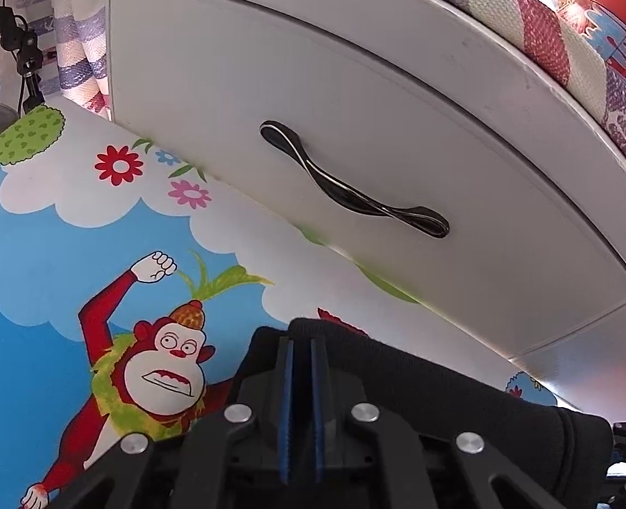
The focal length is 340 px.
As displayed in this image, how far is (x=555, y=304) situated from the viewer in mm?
205

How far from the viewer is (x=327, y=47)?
0.147 meters

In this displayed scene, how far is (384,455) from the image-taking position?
5.9 centimetres

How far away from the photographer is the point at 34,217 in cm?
16.6

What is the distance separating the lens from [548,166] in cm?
14.2

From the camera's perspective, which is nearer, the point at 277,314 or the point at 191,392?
the point at 191,392

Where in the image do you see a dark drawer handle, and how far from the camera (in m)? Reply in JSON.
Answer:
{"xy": [354, 195], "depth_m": 0.179}

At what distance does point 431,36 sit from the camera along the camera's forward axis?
0.123m

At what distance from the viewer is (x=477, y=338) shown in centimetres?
24.7

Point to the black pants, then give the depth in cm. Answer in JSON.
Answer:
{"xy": [442, 387], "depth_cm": 13.2}

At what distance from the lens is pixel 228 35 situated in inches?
6.14

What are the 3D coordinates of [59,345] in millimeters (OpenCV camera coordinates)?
(-135, 47, 139)

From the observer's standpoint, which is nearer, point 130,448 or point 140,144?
point 130,448

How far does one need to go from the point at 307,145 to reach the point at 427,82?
7.9 centimetres

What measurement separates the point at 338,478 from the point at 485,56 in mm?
164

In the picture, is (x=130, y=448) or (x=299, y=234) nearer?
(x=130, y=448)

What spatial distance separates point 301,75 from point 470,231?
13.5 centimetres

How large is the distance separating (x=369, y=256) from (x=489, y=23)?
171mm

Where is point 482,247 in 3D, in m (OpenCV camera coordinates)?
(0.109, -0.005, 0.200)
